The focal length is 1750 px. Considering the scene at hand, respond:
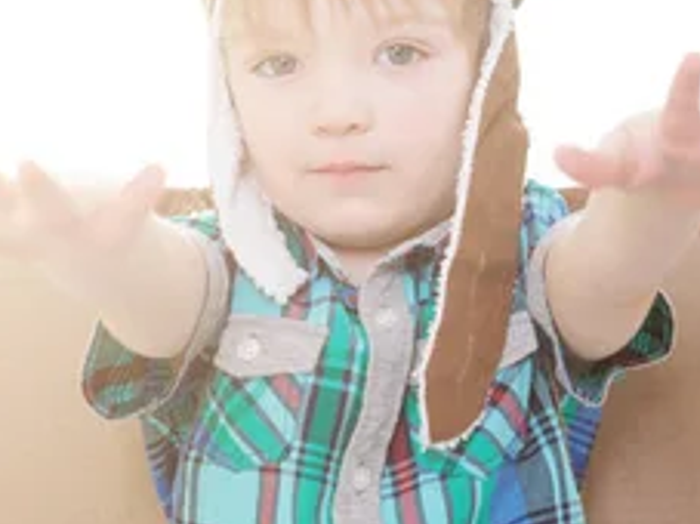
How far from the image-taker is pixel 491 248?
920 millimetres

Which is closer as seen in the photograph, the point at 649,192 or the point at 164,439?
the point at 649,192

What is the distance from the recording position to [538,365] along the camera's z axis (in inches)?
38.7

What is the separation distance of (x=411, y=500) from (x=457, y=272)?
13 centimetres

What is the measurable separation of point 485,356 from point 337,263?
106 mm

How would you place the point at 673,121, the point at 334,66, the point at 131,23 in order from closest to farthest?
the point at 673,121, the point at 334,66, the point at 131,23

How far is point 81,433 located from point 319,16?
0.32 m

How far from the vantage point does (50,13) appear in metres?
1.55

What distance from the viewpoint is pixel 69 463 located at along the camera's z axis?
108cm

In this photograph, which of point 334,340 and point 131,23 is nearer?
point 334,340

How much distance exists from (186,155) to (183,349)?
0.61 m

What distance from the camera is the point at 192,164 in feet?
5.10

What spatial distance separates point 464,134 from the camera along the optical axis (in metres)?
0.94

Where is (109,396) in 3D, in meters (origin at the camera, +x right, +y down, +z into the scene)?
(-0.13, 0.07, 0.96)

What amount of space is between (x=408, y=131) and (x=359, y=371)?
13cm

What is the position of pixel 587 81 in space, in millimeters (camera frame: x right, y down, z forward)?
(212, -161, 1582)

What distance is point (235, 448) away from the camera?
3.15ft

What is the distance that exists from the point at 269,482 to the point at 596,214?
227 mm

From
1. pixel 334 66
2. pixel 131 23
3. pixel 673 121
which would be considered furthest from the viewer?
pixel 131 23

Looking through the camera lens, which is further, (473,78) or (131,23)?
(131,23)

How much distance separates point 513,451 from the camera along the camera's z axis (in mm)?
961

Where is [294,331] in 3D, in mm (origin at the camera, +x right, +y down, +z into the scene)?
(-31, 38, 963)

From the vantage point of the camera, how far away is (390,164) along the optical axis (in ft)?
3.04
